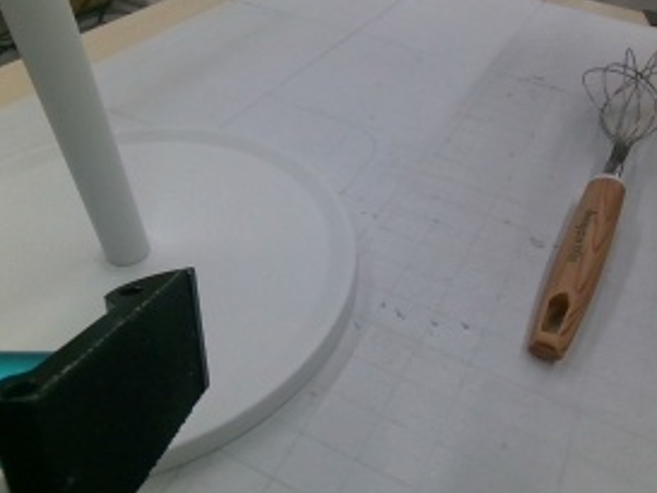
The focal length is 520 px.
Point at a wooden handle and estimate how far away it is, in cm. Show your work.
Position in the image: (576, 265)
Endpoints: (553, 259), (599, 274)
Apparent span = sqrt((599 - 553)**2 + (274 - 259)**2) = 48 px
Physical span ~ 2.2 cm
Distance = focal length * physical span / apparent span = 520 * 2.2 / 48 = 23.8 cm
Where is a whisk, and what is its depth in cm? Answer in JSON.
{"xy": [629, 87], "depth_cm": 43.0}
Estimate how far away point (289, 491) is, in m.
0.18
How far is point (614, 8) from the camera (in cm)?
57.1
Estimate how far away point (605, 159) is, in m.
0.35
